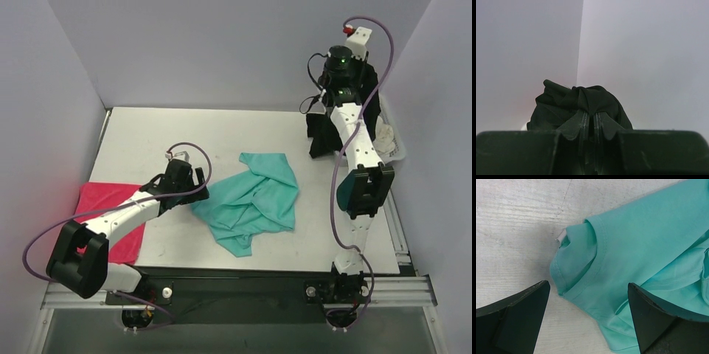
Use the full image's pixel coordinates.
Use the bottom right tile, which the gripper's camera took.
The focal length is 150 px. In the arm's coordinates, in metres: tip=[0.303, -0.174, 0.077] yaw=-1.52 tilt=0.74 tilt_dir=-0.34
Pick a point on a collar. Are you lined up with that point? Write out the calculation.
Collar: at (582, 260)
Going straight down, the gripper lands at: (578, 275)
Error right in the picture ≈ 0.004 m
Error up in the picture ≈ 0.019 m
Picture right, in the arm's axes = (cos(yaw), sin(yaw)) = (cos(-1.52), sin(-1.52)) = (0.051, -0.999)
Picture up, in the arm's axes = (-sin(yaw), cos(yaw)) = (0.999, 0.051)
Move = error right × picture right + error up × picture up = 0.004 × (0.051, -0.999) + 0.019 × (0.999, 0.051) = (0.019, -0.003) m
Target = tip + move = (0.303, -0.174) + (0.019, -0.003) = (0.322, -0.177) m
Distance to move = √(0.019² + (-0.003)²) = 0.019 m
Lined up (within 0.02 m)? 0.019 < 0.02, so yes
